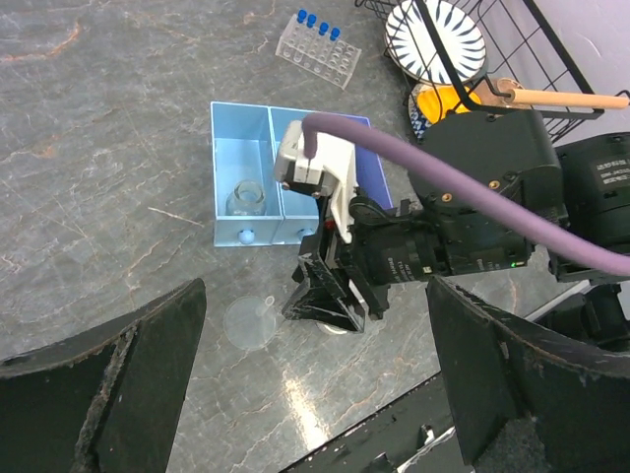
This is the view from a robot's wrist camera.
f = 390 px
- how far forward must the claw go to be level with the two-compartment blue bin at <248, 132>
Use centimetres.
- 37.7 cm more.
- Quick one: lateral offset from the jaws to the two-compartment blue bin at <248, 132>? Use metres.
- That's 0.098 m to the left.
